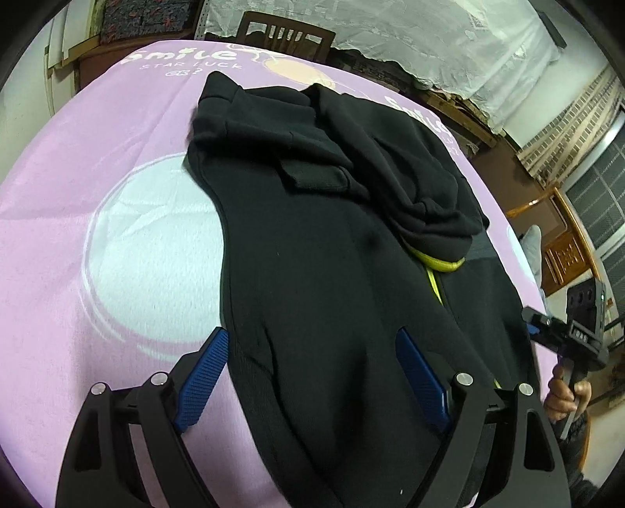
the surface at x=350, y=465 depth - 4 inches.
depth to the surface at x=361, y=436 - 4 inches.
the surface at x=366, y=424 observed depth - 4 inches.
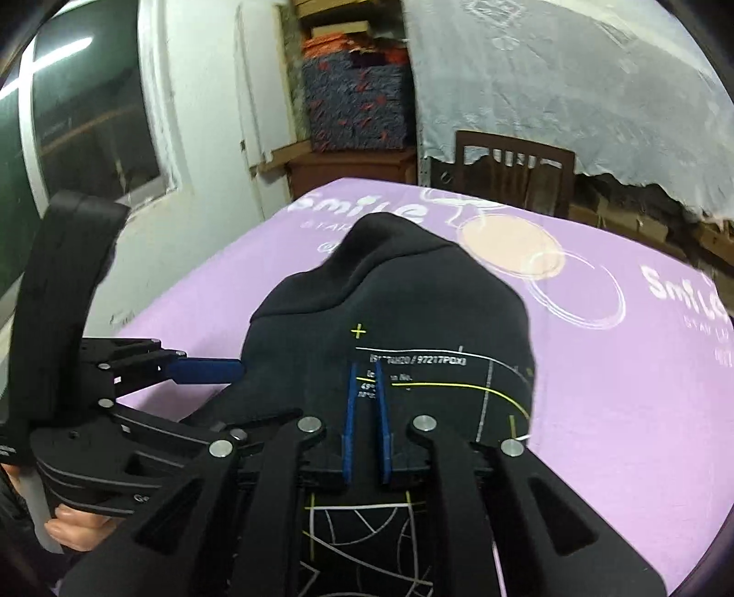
the surface at x=534, y=103 depth - 23 inches.
depth to the surface at x=219, y=334 - 10 inches.
the surface at x=147, y=184 observed depth - 32 inches.
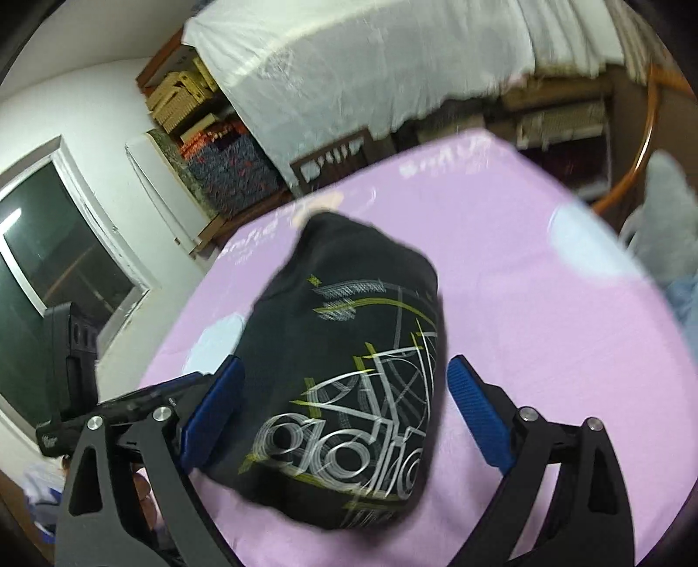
the surface at x=432, y=374 depth - 6 inches.
depth to the surface at x=408, y=130 - 45 inches.
the surface at x=320, y=398 observed depth - 5 inches.
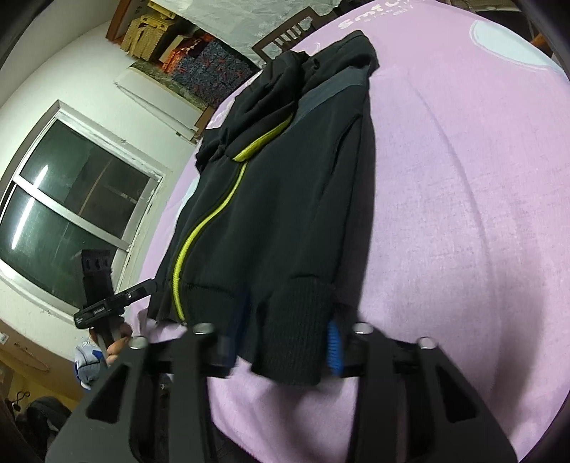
the surface at x=427, y=254 depth - 4 inches.
depth to the surface at x=202, y=178 - 16 inches.
the surface at x=110, y=229 observed depth - 43 inches.
